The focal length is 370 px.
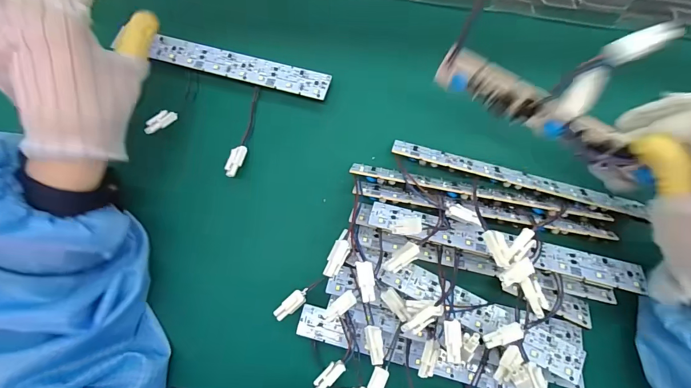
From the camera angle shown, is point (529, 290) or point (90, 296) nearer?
point (529, 290)

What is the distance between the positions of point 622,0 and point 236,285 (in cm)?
37.3

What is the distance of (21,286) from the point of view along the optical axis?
0.832 feet

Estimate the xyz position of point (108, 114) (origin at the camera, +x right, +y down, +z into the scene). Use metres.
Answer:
(-0.155, -0.052, 0.240)

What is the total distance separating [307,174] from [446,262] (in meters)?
0.142

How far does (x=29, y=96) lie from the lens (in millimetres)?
226

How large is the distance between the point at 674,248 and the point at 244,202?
11.53 inches

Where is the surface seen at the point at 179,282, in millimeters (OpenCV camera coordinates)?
(-145, 78, 321)

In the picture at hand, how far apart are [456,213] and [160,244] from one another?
0.245 metres

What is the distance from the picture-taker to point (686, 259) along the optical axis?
0.201 meters

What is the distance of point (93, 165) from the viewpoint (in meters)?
0.240

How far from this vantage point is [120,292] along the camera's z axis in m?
0.279

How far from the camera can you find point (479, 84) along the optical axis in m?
0.227

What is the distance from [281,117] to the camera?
0.321m

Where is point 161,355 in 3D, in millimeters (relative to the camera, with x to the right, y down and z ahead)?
(-152, 134, 304)

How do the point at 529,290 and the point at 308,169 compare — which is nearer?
the point at 529,290

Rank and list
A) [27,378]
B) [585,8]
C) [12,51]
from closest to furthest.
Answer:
[12,51], [27,378], [585,8]

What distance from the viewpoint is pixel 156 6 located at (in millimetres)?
340

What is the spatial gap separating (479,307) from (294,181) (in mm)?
182

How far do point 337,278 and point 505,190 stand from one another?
0.486ft

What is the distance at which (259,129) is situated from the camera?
0.316m

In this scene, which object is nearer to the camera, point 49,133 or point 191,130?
point 49,133

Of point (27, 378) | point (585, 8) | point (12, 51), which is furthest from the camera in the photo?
point (585, 8)
